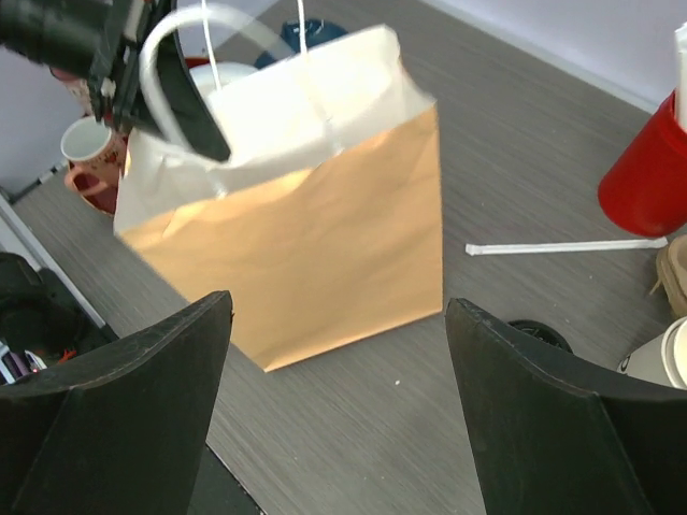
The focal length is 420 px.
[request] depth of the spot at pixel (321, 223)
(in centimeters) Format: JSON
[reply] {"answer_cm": 28.3}
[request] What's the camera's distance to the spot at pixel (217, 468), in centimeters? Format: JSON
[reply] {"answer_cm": 44.8}
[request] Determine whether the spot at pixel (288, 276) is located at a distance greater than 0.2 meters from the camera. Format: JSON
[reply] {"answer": true}
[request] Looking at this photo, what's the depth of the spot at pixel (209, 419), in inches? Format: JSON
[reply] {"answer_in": 5.0}
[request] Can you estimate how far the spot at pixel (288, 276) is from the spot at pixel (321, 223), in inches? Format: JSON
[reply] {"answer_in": 2.3}
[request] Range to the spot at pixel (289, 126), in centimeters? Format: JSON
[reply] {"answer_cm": 34.3}
